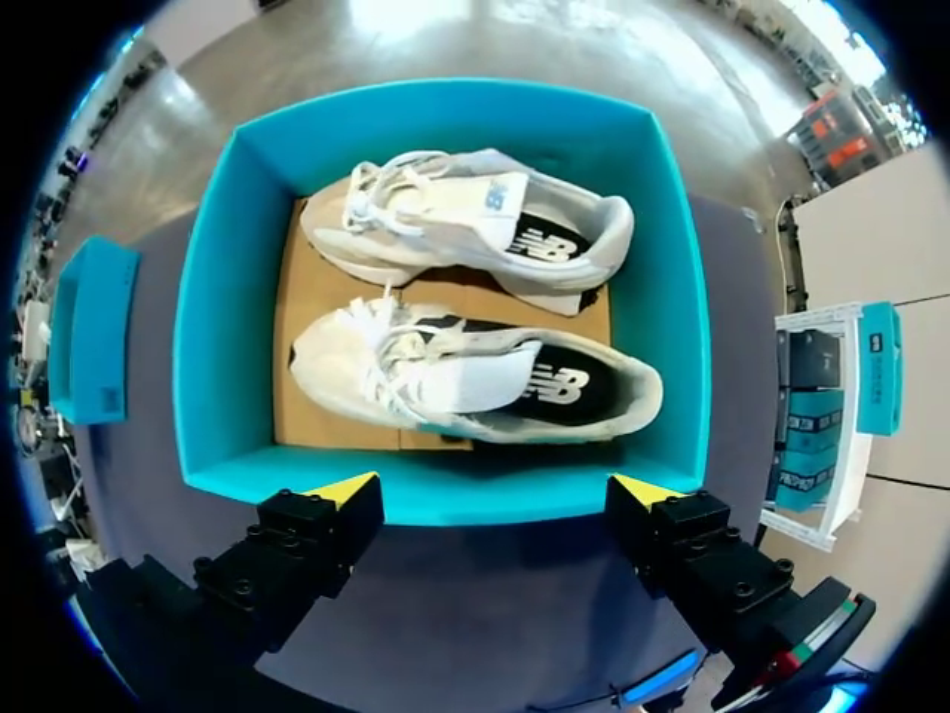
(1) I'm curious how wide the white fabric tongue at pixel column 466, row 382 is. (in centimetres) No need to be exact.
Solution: That'd be about 3 cm.
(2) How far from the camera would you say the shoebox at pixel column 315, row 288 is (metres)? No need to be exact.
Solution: I'd estimate 0.28 m.
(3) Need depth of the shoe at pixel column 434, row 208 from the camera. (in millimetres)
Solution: Roughly 201 mm.
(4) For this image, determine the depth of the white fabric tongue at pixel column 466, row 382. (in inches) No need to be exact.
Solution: Close to 7 in.
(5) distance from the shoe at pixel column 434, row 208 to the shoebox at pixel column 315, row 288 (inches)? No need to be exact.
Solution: Straight line: 6 in.
